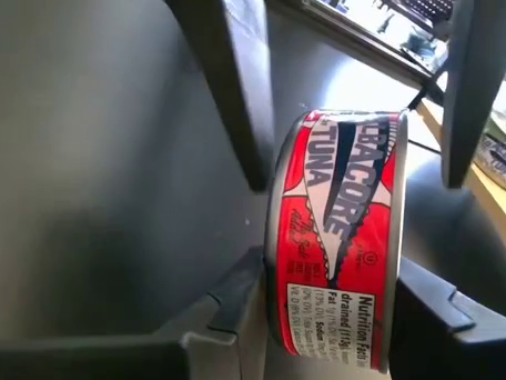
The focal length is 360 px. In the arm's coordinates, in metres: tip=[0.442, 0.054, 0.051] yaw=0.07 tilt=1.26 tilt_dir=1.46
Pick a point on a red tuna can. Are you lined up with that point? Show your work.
Red tuna can: pixel (338, 240)
Spot straight below the gripper: (325, 262)
Gap right in the image: about -0.011 m, ignoring height (the point only appears right of the landing spot because of the viewpoint)
Gap up in the image: about -0.013 m, ignoring height (the point only appears above the landing spot because of the viewpoint)
Image right, in the arm's axes = (cos(yaw), sin(yaw)) = (cos(0.07), sin(0.07)) = (0.998, 0.070)
Image up, in the arm's axes = (-sin(yaw), cos(yaw)) = (-0.070, 0.998)
Move = gap right * image right + gap up * image up = -0.011 * (0.998, 0.070) + (-0.013) * (-0.070, 0.998) = (-0.010, -0.014) m
New position = tip + move = (0.442, 0.054) + (-0.010, -0.014) = (0.432, 0.040) m
Length of the move = sqrt((-0.010)^2 + (-0.014)^2) = 0.017 m
Lined up (within 0.02 m)? 0.017 < 0.02, so yes
